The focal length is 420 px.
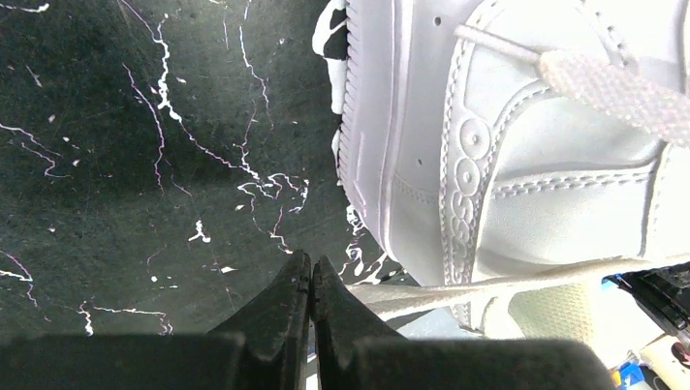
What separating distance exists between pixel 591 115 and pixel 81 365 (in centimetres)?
9.7

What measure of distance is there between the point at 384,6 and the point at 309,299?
7.9 centimetres

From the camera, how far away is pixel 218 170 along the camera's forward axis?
0.154 m

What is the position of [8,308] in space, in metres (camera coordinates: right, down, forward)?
(-0.127, 0.043, 0.147)

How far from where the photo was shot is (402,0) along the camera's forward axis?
0.105 m

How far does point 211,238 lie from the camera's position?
179 millimetres

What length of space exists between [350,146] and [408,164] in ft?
0.134

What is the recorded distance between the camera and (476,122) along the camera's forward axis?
0.105 m

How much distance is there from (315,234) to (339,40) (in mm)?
107

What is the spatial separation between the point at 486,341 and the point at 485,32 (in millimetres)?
77

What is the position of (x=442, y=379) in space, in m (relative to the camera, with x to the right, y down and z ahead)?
(0.007, 0.014, 0.031)

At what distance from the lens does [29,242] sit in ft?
0.435

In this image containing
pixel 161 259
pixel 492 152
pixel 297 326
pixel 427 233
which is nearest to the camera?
pixel 297 326

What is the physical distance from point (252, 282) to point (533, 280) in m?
0.148

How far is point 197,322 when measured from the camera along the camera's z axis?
22.2 centimetres

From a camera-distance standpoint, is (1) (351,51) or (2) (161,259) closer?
(1) (351,51)

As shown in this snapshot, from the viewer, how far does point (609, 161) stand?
3.64 inches

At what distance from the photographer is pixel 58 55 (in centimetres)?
10.0

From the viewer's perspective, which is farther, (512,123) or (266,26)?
(266,26)

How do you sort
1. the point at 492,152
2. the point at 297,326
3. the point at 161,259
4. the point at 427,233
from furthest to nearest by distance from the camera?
the point at 161,259, the point at 427,233, the point at 492,152, the point at 297,326

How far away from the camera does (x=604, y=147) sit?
9.2 cm

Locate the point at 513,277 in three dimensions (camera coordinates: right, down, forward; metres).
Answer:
(0.047, 0.023, 0.120)
